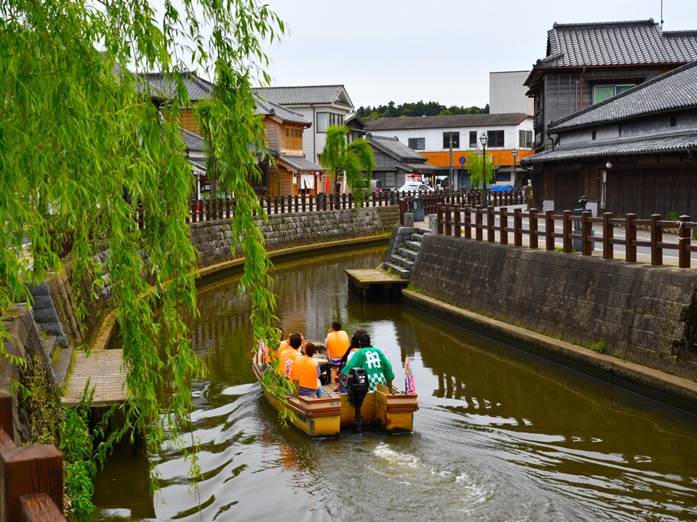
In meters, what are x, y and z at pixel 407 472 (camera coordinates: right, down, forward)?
(0.78, 2.79, 11.01)

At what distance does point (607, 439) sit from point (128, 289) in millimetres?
8593

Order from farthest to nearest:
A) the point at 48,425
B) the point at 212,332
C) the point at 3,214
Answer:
the point at 212,332 > the point at 48,425 > the point at 3,214

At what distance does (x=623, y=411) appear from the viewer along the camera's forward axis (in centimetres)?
1382

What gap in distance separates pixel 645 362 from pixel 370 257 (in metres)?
26.0

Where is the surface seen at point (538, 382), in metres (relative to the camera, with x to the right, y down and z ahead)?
(3.67, 2.35, 16.12)

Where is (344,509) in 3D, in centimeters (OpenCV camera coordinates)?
(-5, 294, 987)

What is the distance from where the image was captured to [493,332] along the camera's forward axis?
66.2 feet

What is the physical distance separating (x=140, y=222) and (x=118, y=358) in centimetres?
1423

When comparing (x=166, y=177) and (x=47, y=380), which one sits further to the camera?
(x=47, y=380)

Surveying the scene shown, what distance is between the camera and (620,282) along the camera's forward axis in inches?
637

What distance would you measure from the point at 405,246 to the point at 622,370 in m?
15.6

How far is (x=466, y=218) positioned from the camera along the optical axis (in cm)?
2504

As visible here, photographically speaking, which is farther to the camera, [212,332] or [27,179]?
[212,332]

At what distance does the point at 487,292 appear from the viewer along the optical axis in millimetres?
21776

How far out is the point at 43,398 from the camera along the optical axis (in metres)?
10.0

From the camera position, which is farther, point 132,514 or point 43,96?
point 132,514

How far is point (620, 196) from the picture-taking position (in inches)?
1125

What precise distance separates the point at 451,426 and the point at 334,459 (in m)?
2.51

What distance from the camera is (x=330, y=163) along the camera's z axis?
181 ft

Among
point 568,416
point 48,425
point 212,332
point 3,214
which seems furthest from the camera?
point 212,332

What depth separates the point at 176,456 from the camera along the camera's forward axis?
11835 mm

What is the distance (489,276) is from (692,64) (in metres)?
14.9
